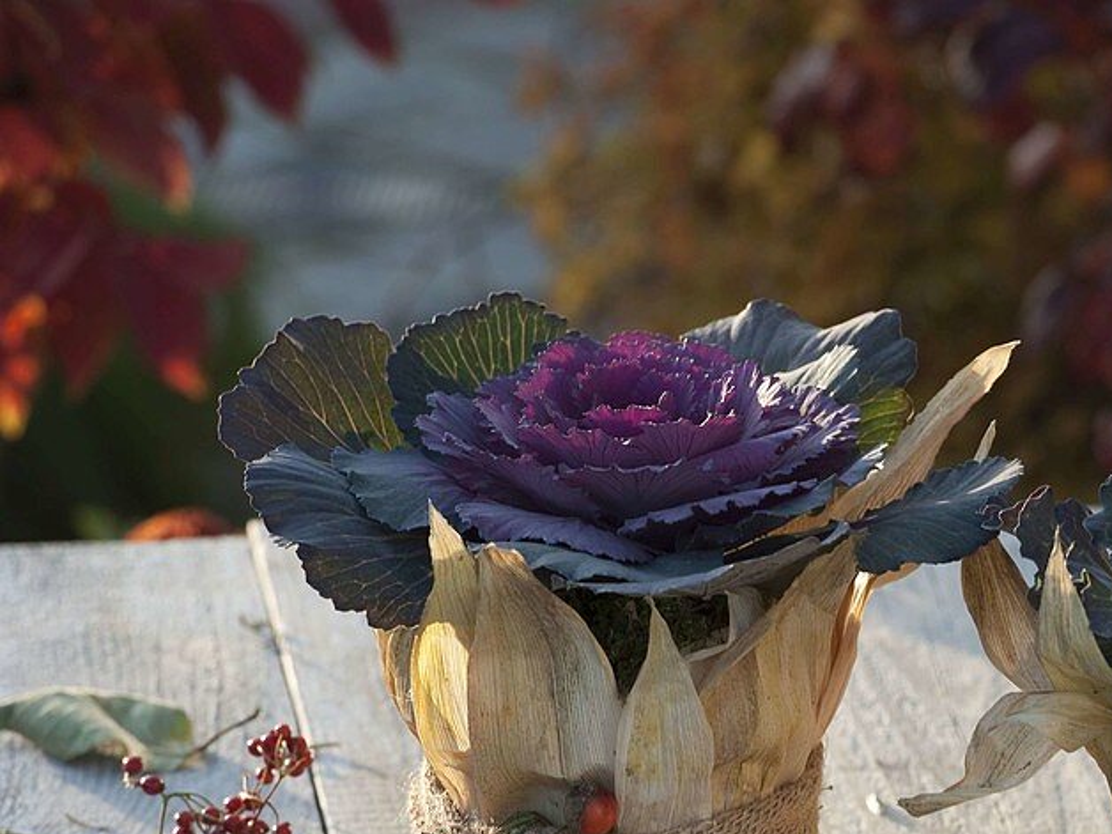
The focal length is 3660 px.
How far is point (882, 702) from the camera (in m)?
1.43
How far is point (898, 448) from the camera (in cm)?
111.4
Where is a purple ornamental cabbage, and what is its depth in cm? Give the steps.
Pixel: (636, 447)
Edges: (422, 450), (857, 443)
Size in pixels = sqrt((857 - 422)^2 + (450 - 443)^2) = 435 px
Real size ≈ 12.7 cm
Depth = focal length * real size / size in pixels = 3660 * 12.7 / 435 = 106.9 cm
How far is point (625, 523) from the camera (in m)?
1.06
